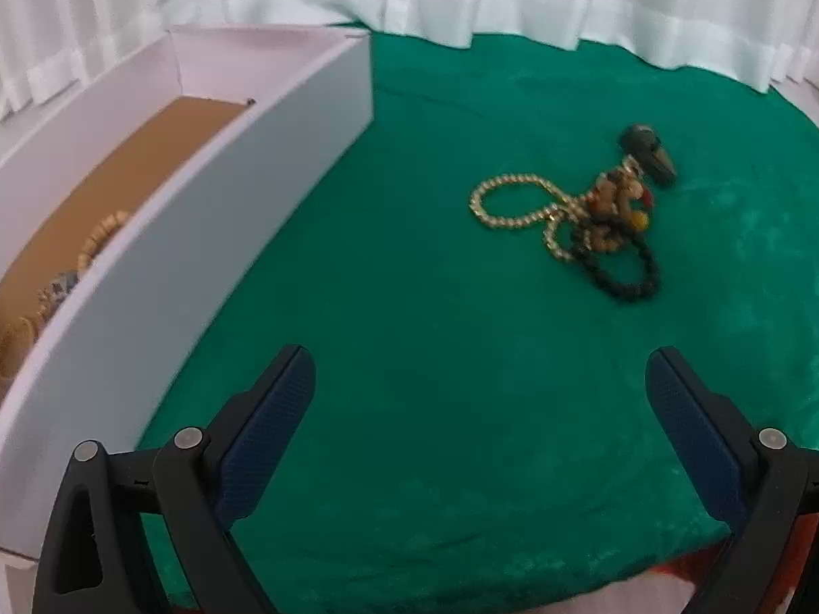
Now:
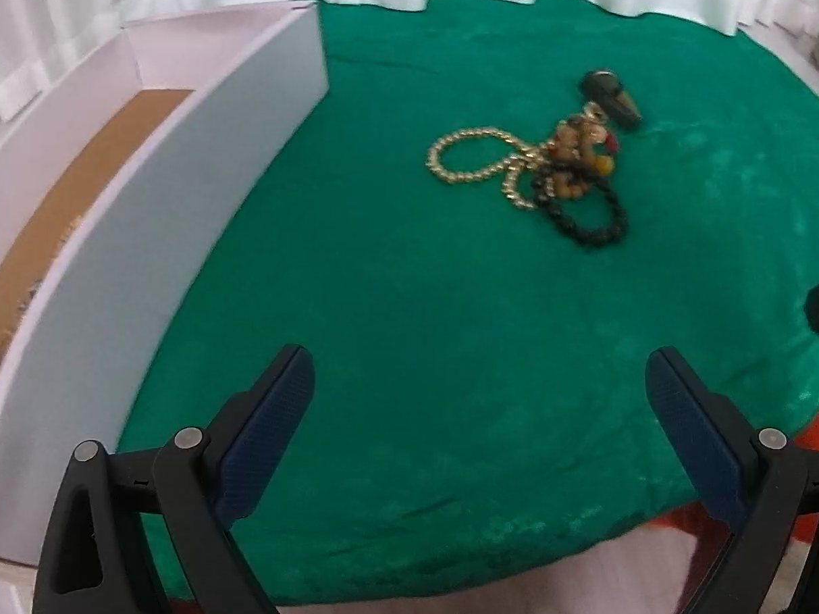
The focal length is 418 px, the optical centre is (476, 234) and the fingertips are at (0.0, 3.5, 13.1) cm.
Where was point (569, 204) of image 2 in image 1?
[605, 257]
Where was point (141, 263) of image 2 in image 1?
[179, 277]
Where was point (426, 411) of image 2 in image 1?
[457, 449]
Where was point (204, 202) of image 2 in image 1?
[246, 222]
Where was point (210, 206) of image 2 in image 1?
[250, 225]
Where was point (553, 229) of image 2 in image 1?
[588, 281]
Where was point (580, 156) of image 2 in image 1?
[617, 210]
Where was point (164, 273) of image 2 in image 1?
[200, 289]
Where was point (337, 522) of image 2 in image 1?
[361, 549]
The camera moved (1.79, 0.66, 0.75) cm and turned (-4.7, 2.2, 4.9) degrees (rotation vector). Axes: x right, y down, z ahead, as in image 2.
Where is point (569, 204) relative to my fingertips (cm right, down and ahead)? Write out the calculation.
In image 1: (605, 257)
Lens distortion: too large to triangulate
Depth by eye ~ 30.9 cm
Right of the camera = (x - centre x) * depth / focal length = (569 - 476) * 30.9 / 418 = 6.9 cm
Down from the camera = (y - centre y) * depth / focal length = (204 - 234) * 30.9 / 418 = -2.2 cm
From the fingertips = (right, down, depth) - fingertips = (6.9, -2.2, 30.9) - (0.0, 3.5, 13.1) = (6.9, -5.7, 17.8) cm
Between the fingers? no
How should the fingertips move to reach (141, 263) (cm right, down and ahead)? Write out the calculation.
In image 1: (179, 277)
Lens distortion: too large to triangulate
Depth by eye ~ 19.1 cm
Right of the camera ~ -20.2 cm
Down from the camera ~ 1.8 cm
From the fingertips = (right, down, depth) - fingertips = (-20.2, 1.8, 19.1) - (0.0, 3.5, 13.1) = (-20.2, -1.7, 6.0) cm
Between the fingers? no
